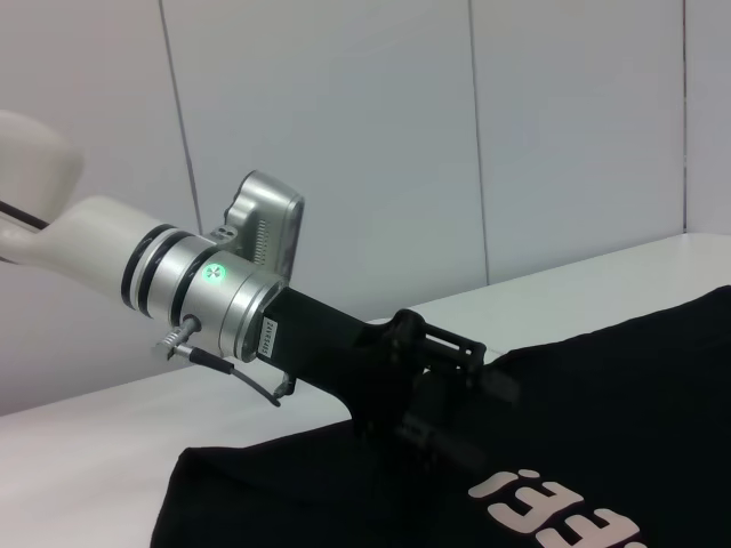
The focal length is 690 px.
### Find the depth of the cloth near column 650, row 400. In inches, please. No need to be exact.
22 in.

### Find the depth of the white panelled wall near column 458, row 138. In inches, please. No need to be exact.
36 in.

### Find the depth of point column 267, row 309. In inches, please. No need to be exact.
17 in.

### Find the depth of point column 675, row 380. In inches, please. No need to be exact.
23 in.

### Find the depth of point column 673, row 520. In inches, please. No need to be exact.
16 in.

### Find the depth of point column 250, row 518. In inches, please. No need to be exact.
17 in.

